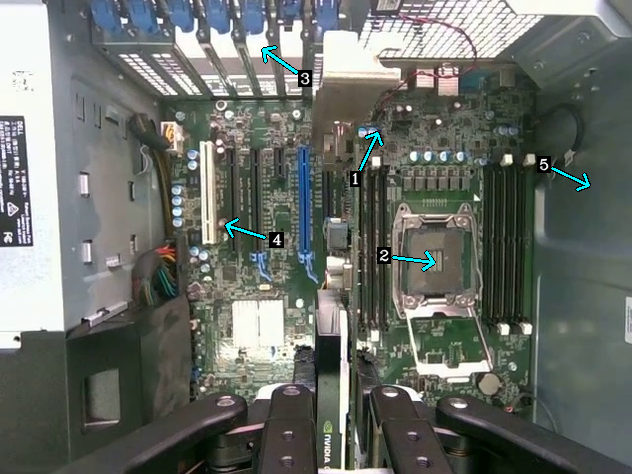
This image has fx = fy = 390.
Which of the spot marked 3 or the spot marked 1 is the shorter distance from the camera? the spot marked 3
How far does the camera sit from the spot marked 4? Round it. 0.34 meters
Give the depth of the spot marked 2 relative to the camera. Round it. 0.35 meters
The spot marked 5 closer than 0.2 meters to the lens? no
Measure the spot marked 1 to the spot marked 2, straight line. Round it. 0.12 meters
